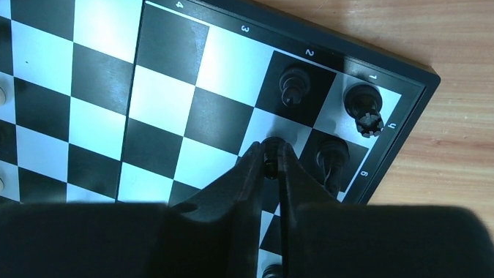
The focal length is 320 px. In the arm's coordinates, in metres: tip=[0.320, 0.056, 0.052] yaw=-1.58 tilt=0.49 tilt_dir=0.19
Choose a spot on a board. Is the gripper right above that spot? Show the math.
Board: at (135, 60)
Spot straight below the gripper: (276, 133)
Error right in the picture ≈ -0.070 m
Error up in the picture ≈ 0.036 m
Picture right, in the arm's axes = (cos(yaw), sin(yaw)) = (cos(-1.58), sin(-1.58)) = (-0.009, -1.000)
Picture up, in the arm's axes = (-sin(yaw), cos(yaw)) = (1.000, -0.009)
Move = error right * picture right + error up * picture up = -0.070 * (-0.009, -1.000) + 0.036 * (1.000, -0.009) = (0.037, 0.070) m
Target = tip + move = (0.320, 0.056) + (0.037, 0.070) = (0.357, 0.126) m
Length of the move = sqrt(0.037^2 + 0.070^2) = 0.079 m
Lined up (within 0.02 m)? 0.079 >= 0.02, so no
